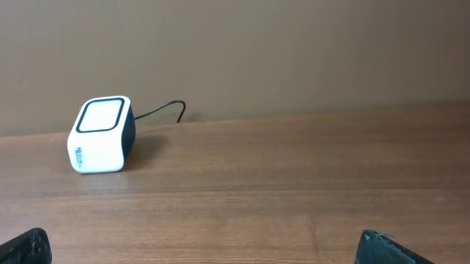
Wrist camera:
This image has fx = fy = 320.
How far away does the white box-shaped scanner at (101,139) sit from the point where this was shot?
48.8 centimetres
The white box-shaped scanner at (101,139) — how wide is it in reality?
10.1 centimetres
